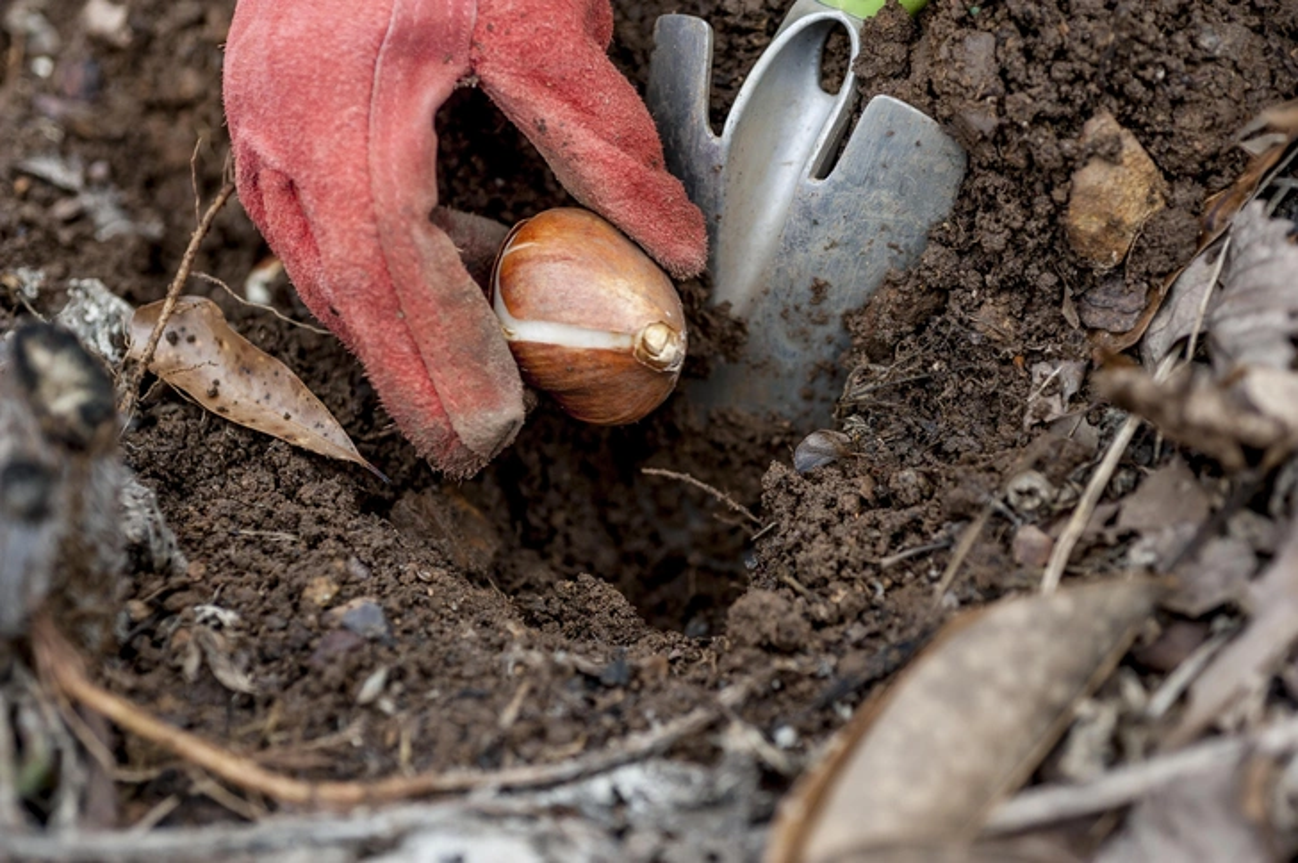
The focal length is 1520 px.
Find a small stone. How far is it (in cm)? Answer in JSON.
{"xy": [1111, 193], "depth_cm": 32.5}
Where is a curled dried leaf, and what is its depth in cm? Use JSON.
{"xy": [238, 378], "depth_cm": 34.5}
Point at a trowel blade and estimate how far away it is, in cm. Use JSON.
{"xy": [796, 204], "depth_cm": 35.7}
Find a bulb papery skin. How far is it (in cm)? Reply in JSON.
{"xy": [589, 316], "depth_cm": 33.1}
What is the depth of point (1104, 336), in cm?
32.7
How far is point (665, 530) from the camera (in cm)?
40.6
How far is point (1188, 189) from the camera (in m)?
0.321
